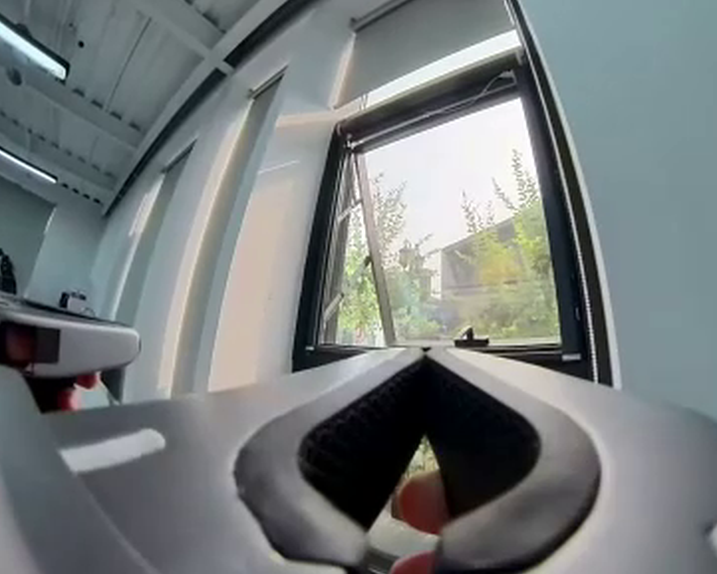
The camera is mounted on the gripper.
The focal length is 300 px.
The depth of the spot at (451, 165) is 89.8 cm.
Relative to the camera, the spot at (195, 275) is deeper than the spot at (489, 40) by 84.7 cm.
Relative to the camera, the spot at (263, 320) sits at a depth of 82.1 cm.
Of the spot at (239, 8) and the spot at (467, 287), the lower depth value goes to the spot at (467, 287).
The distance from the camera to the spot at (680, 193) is 19.0 cm.
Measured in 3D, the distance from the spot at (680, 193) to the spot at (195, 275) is 171.3 cm.
